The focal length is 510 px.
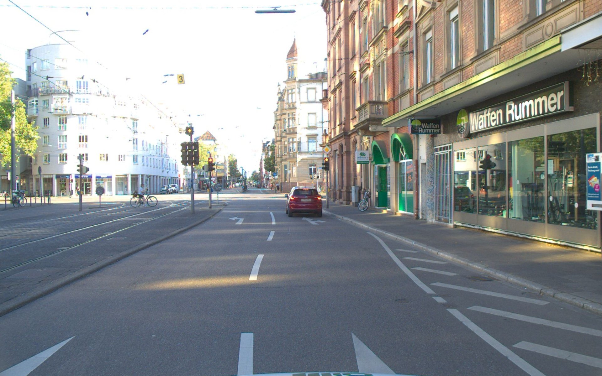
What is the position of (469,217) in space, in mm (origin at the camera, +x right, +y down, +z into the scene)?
(5030, 965, 15563)

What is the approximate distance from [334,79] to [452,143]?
2404 centimetres

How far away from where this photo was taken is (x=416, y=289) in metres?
7.49

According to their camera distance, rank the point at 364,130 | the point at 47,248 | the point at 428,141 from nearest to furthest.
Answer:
the point at 47,248, the point at 428,141, the point at 364,130

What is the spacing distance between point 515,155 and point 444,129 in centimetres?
442

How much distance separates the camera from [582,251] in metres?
10.6

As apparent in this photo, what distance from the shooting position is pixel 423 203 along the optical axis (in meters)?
20.7

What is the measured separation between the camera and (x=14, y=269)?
9038 mm

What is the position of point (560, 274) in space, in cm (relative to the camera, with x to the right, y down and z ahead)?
(421, 142, 838)

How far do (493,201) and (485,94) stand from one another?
4392mm

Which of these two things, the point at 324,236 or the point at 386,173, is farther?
the point at 386,173

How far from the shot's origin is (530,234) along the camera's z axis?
12331mm

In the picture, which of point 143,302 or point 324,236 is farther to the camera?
point 324,236

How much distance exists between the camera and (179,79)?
20525mm

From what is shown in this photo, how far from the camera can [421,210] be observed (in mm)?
20779

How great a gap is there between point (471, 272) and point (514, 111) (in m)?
5.27

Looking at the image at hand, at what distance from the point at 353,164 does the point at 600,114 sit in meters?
24.8

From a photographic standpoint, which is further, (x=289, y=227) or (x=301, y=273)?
(x=289, y=227)

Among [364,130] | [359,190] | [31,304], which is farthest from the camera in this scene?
[359,190]

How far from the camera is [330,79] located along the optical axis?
41.2 m

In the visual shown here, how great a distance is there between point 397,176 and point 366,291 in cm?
1689

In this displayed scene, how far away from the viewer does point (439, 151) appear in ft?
60.7

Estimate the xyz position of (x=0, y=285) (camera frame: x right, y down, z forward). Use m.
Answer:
(-4.59, 1.44, 7.61)
